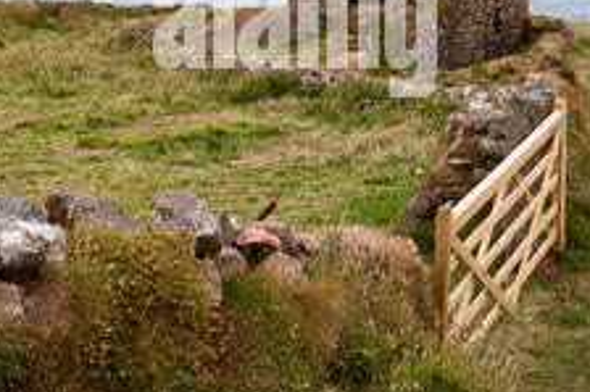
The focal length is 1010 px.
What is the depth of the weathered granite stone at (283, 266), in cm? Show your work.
Opposite edges: (265, 259), (306, 279)
Physical size: about 27.2 cm
Size in pixels = sqrt((306 - 265)^2 + (279 - 259)^2) = 46 px
Distance from the camera = focal length * physical size / size in pixels = 1010 * 27.2 / 46 = 597.2 cm
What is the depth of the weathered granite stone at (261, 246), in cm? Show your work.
Opposite edges: (241, 254), (274, 230)
Physical size: about 25.6 cm
Size in pixels = sqrt((274 - 241)^2 + (254 - 230)^2) = 41 px
Distance from the camera = focal length * physical size / size in pixels = 1010 * 25.6 / 41 = 630.6 cm
